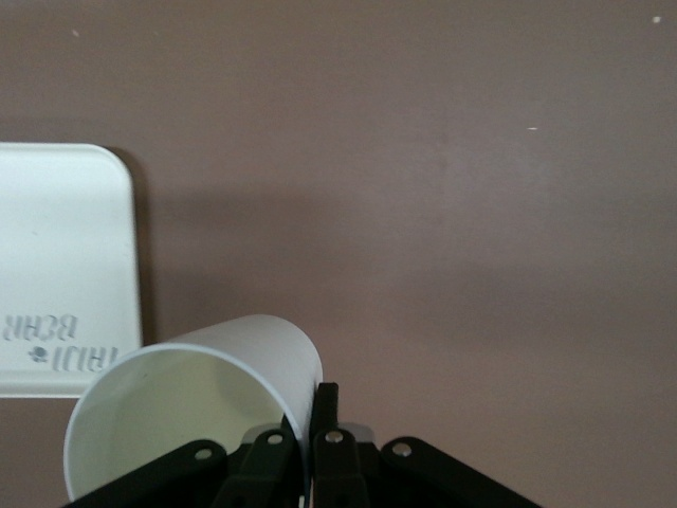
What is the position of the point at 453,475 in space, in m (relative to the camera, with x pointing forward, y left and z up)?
(0.098, -0.027, -0.053)

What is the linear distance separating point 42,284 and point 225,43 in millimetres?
259

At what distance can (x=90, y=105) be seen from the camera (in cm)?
33.5

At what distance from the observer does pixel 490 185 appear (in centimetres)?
34.7

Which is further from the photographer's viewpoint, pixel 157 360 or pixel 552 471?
pixel 552 471

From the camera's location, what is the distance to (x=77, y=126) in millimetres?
337

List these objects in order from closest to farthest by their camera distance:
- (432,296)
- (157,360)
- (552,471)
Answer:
(157,360)
(432,296)
(552,471)

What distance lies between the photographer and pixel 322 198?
34.8 cm

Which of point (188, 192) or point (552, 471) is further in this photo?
point (552, 471)

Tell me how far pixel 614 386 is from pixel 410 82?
33.1 cm

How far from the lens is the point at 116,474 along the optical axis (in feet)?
0.445

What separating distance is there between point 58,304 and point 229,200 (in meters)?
0.177

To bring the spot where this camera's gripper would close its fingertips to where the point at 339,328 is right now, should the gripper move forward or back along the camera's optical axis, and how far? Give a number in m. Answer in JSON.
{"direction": "forward", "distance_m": 0.201}

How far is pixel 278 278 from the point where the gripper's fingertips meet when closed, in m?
0.203

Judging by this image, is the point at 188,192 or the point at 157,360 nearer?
the point at 157,360

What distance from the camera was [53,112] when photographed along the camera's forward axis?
33.5cm

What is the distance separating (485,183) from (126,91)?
12.12 inches

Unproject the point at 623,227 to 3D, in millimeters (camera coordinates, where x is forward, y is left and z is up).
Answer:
(354, -246, 25)

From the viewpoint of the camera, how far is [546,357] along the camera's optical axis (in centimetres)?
37.0

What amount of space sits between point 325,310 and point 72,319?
22.4 cm

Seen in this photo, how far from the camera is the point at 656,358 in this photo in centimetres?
37.1

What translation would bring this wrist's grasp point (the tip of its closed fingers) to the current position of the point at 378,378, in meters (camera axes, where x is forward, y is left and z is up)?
(0.208, -0.045, -0.052)

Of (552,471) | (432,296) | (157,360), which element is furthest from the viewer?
(552,471)

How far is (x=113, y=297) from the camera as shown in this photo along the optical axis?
1.168ft

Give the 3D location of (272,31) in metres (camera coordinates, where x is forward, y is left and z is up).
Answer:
(0.328, 0.055, 0.181)

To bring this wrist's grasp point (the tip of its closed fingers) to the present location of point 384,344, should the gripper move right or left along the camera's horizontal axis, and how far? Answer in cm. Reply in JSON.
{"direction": "right", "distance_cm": 5.0}

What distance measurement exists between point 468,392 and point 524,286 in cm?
10.9
